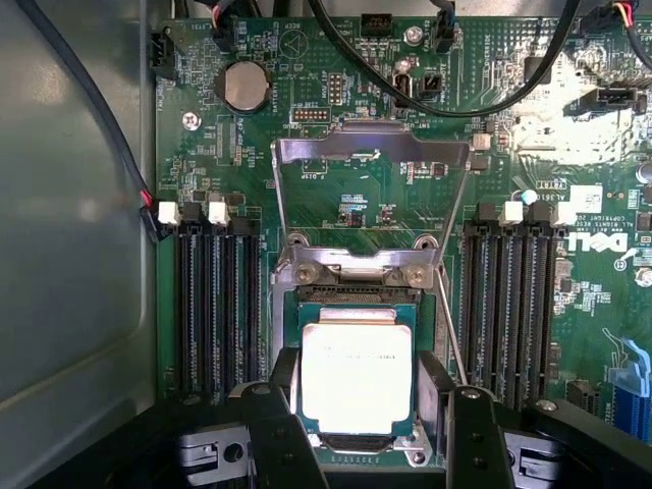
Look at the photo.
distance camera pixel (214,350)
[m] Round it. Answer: ~0.18 meters
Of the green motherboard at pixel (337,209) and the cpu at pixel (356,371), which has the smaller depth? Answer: the cpu
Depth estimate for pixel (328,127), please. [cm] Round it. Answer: ~17 centimeters
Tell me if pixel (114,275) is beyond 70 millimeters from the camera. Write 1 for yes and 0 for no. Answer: 1
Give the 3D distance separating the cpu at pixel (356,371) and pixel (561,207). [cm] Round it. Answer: ~10 centimeters
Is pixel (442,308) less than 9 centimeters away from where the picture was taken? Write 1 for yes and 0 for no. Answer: 0
